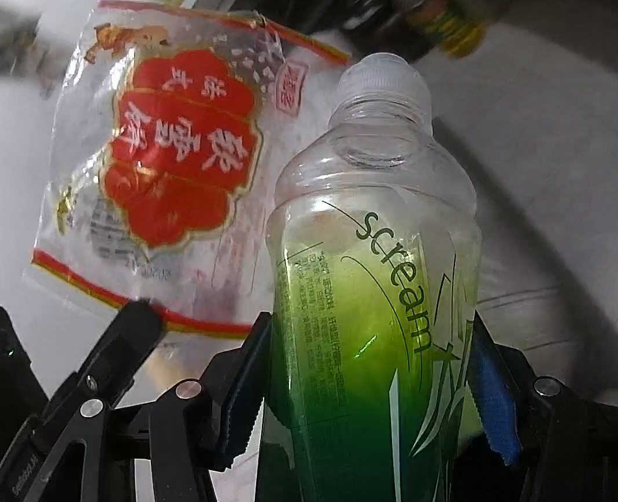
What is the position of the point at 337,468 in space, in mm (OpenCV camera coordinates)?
(5, 57, 81)

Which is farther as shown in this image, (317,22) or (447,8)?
(317,22)

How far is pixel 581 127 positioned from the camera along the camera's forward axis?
1.717ft

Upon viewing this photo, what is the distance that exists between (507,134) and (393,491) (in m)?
0.825

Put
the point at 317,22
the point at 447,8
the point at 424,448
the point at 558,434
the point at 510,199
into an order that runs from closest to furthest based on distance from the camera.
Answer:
the point at 558,434, the point at 424,448, the point at 510,199, the point at 447,8, the point at 317,22

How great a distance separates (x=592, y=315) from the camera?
1.424 ft

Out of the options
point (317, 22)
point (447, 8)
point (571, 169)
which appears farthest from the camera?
point (317, 22)

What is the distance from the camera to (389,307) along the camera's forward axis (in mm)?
87

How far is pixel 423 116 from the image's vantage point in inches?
4.63

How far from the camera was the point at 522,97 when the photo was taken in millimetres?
677

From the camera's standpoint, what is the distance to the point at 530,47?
2.220 ft

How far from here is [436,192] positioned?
98 mm

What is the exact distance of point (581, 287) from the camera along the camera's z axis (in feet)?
1.525

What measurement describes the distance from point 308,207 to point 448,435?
0.251 feet

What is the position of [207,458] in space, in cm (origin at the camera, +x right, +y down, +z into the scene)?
(-2.5, 4.6, 6.8)

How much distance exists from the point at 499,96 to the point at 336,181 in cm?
87.5

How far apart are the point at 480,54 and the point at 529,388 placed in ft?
3.527

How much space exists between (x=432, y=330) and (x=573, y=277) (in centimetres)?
57.4

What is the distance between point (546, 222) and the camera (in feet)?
1.839

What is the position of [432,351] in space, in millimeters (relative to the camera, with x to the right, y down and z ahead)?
(31, 27, 86)

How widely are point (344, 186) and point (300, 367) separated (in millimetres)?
51

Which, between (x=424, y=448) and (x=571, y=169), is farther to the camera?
(x=571, y=169)

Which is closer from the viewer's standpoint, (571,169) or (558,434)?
(558,434)
